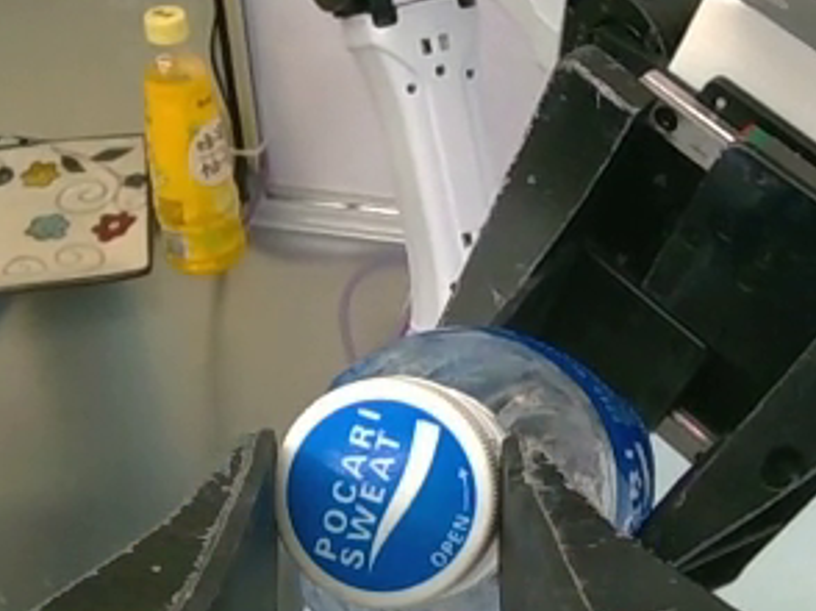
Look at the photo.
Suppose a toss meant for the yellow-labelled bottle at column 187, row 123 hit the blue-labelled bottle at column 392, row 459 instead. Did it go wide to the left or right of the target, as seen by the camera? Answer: right
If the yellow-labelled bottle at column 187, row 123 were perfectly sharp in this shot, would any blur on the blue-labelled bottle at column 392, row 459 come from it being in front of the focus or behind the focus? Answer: in front of the focus
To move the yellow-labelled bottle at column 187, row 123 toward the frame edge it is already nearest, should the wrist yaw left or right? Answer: right
